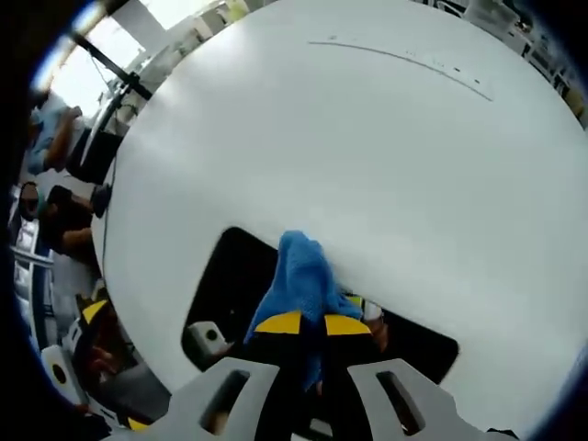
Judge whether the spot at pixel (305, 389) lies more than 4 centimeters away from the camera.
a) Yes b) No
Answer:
a
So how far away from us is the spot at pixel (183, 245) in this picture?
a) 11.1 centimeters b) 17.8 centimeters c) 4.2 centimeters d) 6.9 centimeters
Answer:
b
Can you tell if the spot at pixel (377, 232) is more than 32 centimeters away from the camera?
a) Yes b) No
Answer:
b
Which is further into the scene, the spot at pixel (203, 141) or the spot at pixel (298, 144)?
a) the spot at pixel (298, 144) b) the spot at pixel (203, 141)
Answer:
b
